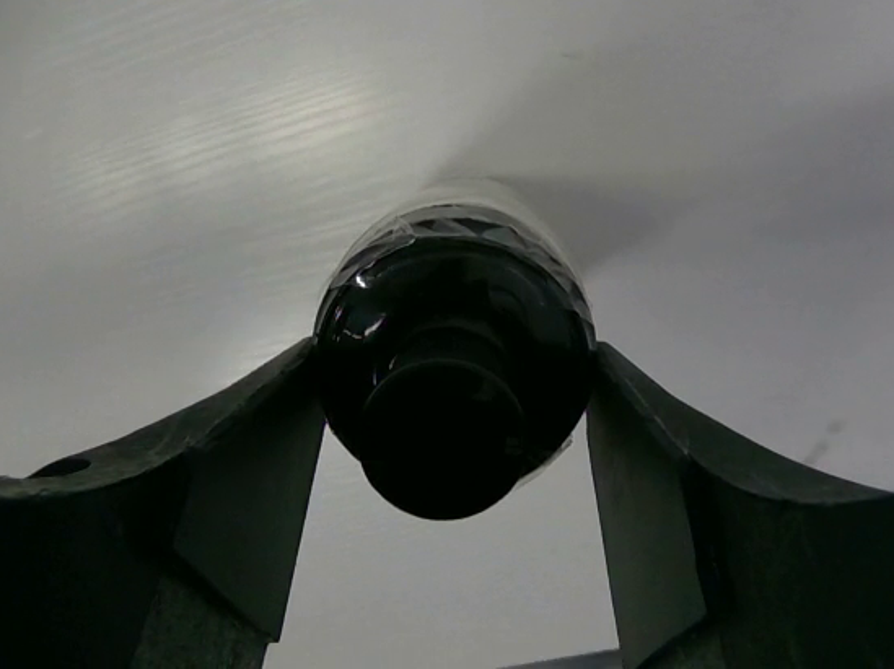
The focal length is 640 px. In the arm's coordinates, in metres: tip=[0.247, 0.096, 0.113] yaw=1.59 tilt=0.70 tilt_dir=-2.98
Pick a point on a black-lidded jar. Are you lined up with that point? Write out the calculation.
Black-lidded jar: at (450, 295)
Going straight down, the gripper lands at: (456, 355)
Error right in the picture ~ 0.003 m
Error up in the picture ~ 0.019 m
Picture right, in the arm's axes = (cos(yaw), sin(yaw)) = (cos(1.59), sin(1.59)) = (-0.019, 1.000)
Picture up, in the arm's axes = (-sin(yaw), cos(yaw)) = (-1.000, -0.019)
Move = error right * picture right + error up * picture up = 0.003 * (-0.019, 1.000) + 0.019 * (-1.000, -0.019) = (-0.019, 0.003) m
Goal = tip + move = (0.247, 0.096) + (-0.019, 0.003) = (0.228, 0.099) m
Distance to move = sqrt((-0.019)**2 + 0.003**2) = 0.019 m
Lined up (within 0.02 m)? 0.019 < 0.02, so yes
